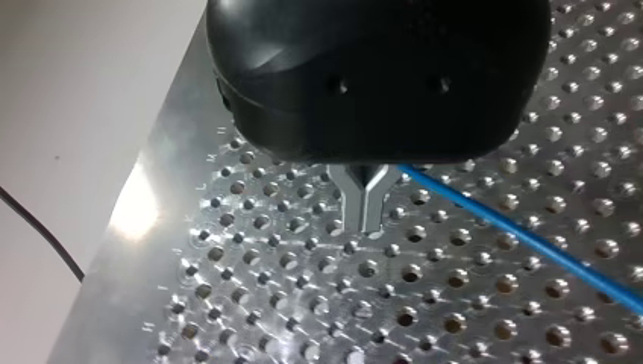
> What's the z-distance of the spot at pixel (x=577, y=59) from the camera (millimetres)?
about 251 mm
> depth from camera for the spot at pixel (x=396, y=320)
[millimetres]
about 206 mm
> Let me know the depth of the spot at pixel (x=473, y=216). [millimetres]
about 222 mm
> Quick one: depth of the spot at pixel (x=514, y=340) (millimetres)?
about 193 mm
